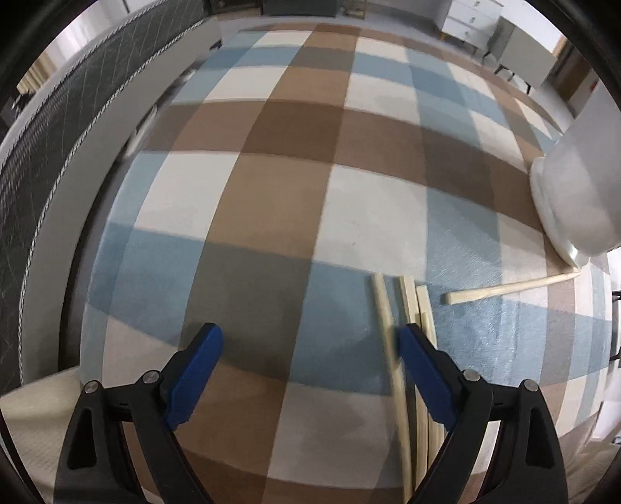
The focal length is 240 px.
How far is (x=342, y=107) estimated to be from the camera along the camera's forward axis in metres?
0.155

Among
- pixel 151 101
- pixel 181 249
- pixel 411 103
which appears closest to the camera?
pixel 181 249

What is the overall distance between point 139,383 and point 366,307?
0.353ft

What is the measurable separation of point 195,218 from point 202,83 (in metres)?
0.164

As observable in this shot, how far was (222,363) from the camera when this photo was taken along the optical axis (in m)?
0.111

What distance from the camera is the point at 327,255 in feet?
0.410

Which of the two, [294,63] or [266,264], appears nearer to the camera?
[266,264]

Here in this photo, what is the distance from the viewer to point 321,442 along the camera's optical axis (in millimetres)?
100

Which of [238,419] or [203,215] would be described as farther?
[203,215]

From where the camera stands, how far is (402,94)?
0.538ft

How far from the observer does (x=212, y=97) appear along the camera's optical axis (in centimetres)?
16.3

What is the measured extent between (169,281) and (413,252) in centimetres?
14.1

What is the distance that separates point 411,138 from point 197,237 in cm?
16.2

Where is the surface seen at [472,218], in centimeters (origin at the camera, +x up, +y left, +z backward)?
(3.1, -10.9, -13.2)

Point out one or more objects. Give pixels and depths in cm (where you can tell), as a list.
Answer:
- checked cloth (271, 163): 14.1 cm
- utensil holder (574, 202)

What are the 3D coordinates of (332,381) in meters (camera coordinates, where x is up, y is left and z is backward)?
(-0.058, -0.011, -0.109)

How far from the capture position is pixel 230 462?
0.095m

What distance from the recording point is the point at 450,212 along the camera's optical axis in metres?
0.132
